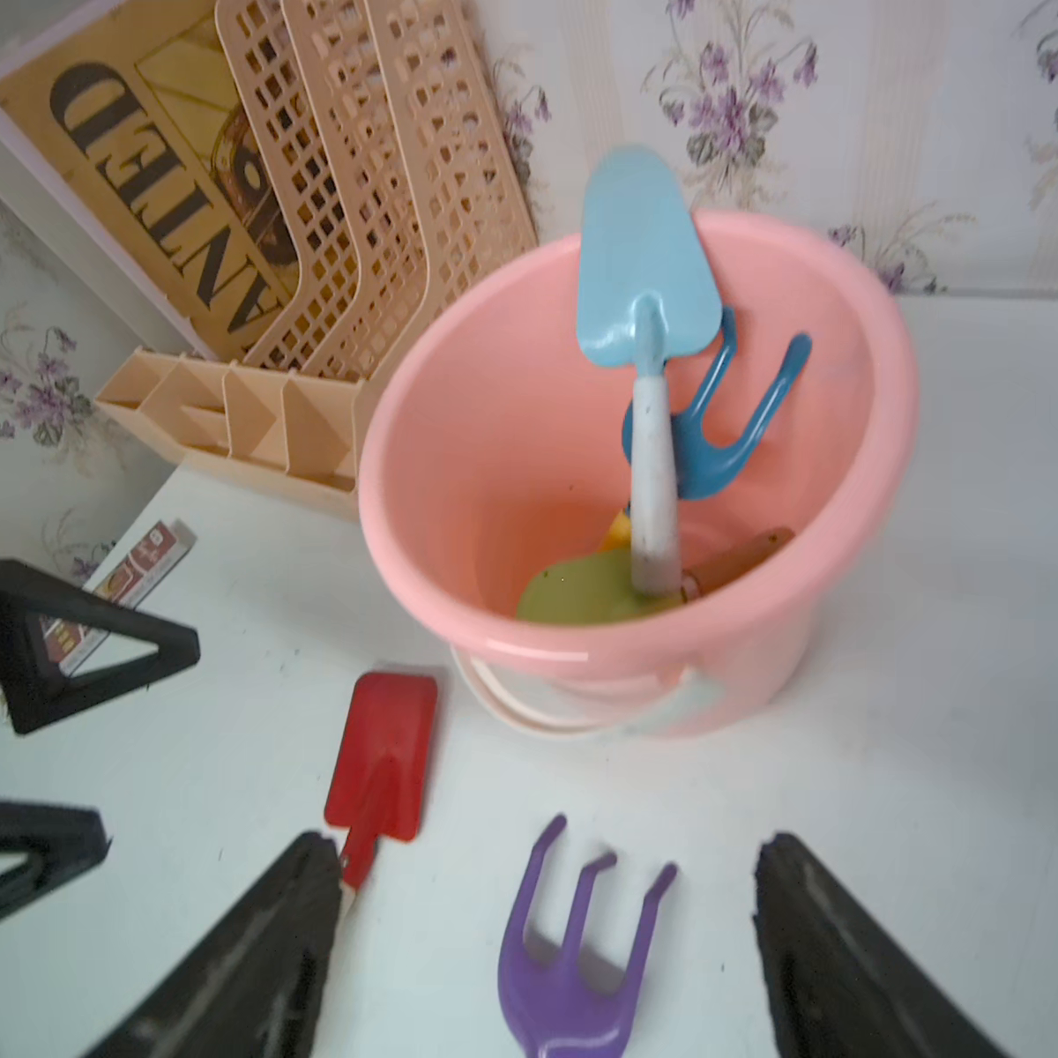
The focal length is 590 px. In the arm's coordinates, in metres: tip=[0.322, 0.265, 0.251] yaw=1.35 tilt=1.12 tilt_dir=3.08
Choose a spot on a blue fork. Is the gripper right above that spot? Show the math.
Blue fork: pixel (707, 468)
Spot straight below the gripper: (696, 953)
Offset right in the picture ≈ 0.044 m
Offset up in the picture ≈ 0.188 m
Picture right, in the arm's axes = (cos(yaw), sin(yaw)) = (cos(1.35), sin(1.35)) = (0.219, 0.976)
Picture up, in the arm's axes = (-sin(yaw), cos(yaw)) = (-0.976, 0.219)
Move = offset right · picture right + offset up · picture up = 0.044 · (0.219, 0.976) + 0.188 · (-0.976, 0.219) = (-0.174, 0.084) m
Goal = tip + move = (0.322, 0.265) + (-0.174, 0.084) = (0.148, 0.349) m
Distance to move = √((-0.174)² + 0.084²) = 0.193 m
Lined up (within 0.02 m)? 0.193 ≥ 0.02, so no
